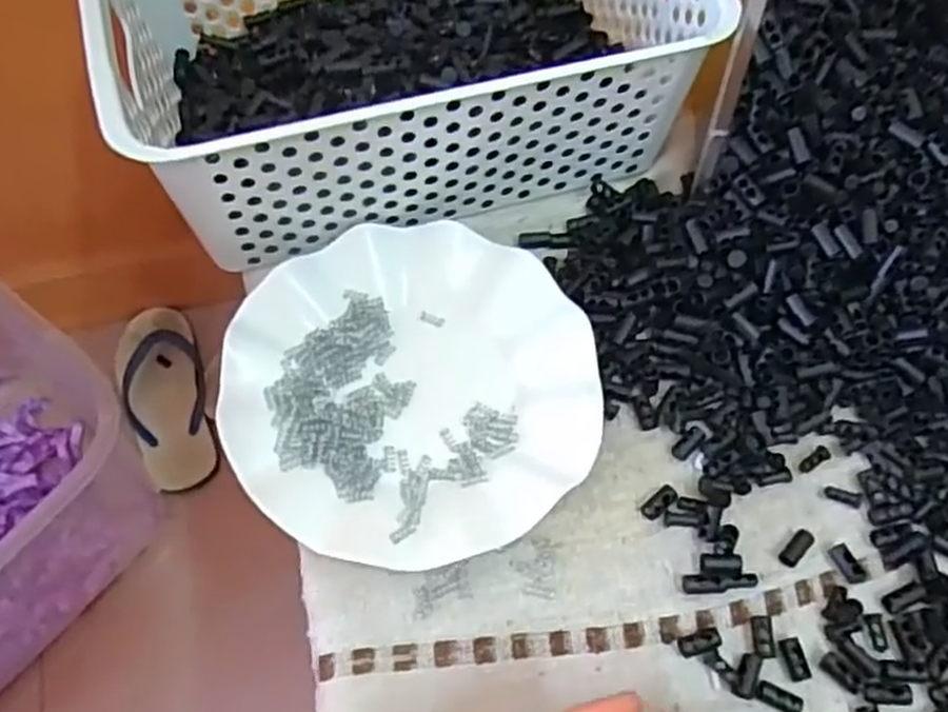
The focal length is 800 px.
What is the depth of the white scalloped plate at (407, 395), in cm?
41.0
